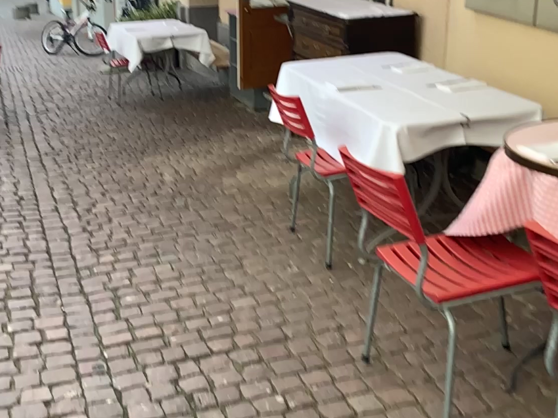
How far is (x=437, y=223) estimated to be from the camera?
159 inches

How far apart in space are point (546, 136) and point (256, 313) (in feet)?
4.22

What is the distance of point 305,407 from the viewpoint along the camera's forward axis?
97.5 inches

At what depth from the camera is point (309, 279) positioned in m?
3.46

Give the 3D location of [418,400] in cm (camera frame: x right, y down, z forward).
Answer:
(42, 57, 249)

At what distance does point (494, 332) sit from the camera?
2.92 meters

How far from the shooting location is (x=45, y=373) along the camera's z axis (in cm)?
270

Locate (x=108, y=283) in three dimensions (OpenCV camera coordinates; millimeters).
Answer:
(-735, 322, 3480)

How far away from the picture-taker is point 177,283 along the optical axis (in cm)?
346

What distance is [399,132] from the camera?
130 inches

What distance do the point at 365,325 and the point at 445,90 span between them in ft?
4.58

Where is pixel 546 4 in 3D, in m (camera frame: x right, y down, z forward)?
(1.31, -1.00, 3.95)

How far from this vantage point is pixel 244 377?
2.67m

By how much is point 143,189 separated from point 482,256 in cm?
285

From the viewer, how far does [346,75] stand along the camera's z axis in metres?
4.14
